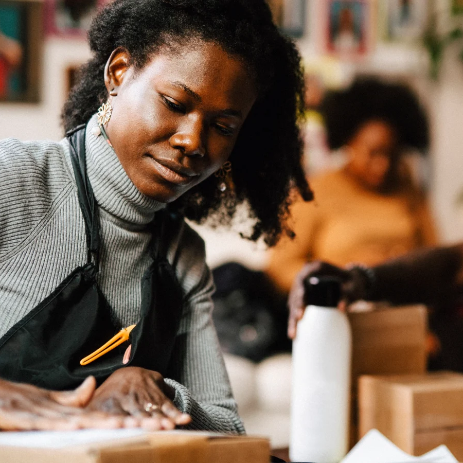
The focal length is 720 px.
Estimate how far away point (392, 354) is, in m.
1.22
